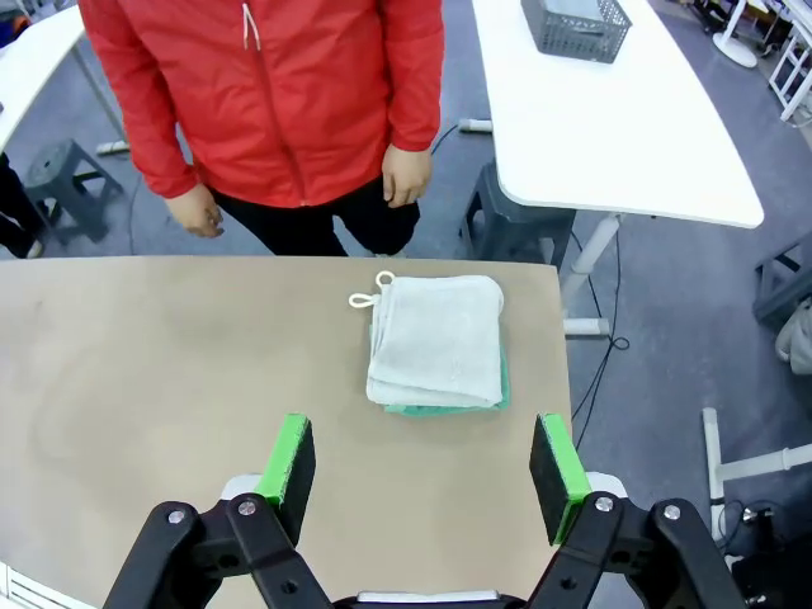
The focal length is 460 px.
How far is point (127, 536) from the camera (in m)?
0.528
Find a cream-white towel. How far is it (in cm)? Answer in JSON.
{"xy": [438, 338], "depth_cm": 58.0}
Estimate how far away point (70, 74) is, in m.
2.387
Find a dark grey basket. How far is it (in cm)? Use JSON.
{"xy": [574, 26], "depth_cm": 86.0}
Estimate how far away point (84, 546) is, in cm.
51.5
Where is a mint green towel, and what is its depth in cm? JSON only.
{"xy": [443, 410], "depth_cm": 59.9}
